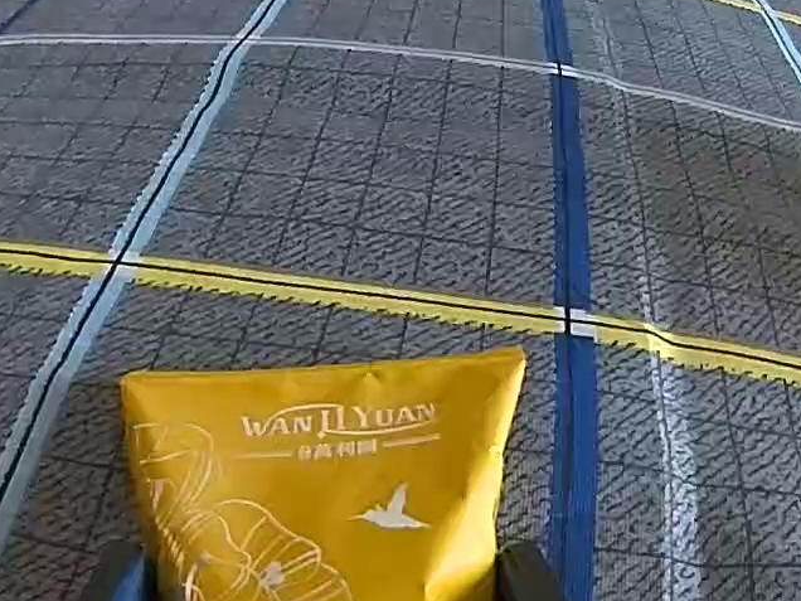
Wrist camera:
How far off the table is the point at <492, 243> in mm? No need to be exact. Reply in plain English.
It's 0 mm up.

